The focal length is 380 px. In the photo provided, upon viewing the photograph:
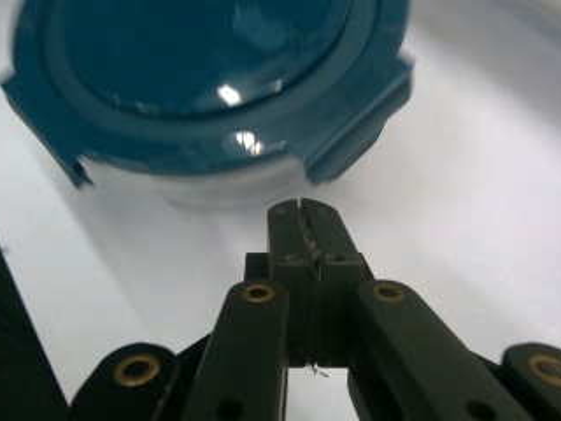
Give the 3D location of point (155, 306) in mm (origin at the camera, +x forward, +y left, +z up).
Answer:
(167, 56, -42)

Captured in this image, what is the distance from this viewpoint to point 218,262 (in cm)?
17.3

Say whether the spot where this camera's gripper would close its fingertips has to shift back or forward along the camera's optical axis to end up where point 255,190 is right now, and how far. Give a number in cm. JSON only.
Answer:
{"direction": "forward", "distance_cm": 7.2}

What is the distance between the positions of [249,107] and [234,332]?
5.9 cm

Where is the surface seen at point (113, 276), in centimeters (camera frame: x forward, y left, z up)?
(17.3, 7.7, -3.0)

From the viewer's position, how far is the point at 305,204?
123 mm

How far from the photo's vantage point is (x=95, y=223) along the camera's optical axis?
0.182 meters

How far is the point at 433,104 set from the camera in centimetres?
19.7

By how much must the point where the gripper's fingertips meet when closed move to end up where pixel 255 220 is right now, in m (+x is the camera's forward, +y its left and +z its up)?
(0.067, 0.017, 0.002)

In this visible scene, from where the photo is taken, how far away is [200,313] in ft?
0.543

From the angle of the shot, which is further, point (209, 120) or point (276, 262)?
point (209, 120)

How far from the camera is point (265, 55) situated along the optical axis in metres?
0.103

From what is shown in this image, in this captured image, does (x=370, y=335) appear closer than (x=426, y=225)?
Yes

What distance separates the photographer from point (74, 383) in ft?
0.511

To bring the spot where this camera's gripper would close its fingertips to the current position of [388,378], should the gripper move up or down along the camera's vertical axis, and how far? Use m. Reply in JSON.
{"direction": "down", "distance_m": 0.019}

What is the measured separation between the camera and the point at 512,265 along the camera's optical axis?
0.165 meters

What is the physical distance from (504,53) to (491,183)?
7.8 cm

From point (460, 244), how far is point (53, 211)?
19.4 cm

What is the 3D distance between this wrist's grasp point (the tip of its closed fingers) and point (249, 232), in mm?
68

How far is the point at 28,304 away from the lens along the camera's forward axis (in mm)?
169

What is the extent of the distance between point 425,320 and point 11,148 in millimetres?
224

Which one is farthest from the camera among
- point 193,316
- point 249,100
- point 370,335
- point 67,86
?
point 193,316

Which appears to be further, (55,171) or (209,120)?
(55,171)

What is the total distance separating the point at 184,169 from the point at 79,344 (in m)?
0.103

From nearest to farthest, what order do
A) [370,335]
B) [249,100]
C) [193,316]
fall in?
[370,335] → [249,100] → [193,316]

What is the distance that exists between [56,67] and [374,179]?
139mm

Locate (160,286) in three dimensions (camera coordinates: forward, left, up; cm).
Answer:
(17.0, 5.4, -3.4)
